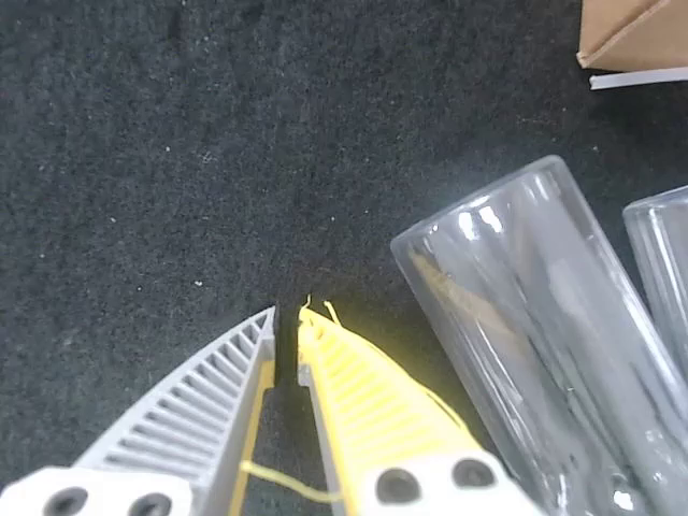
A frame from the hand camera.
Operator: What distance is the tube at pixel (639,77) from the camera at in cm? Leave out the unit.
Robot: 13.3
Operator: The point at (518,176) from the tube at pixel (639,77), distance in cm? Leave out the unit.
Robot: 4.4
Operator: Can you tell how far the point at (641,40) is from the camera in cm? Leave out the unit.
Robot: 11.7
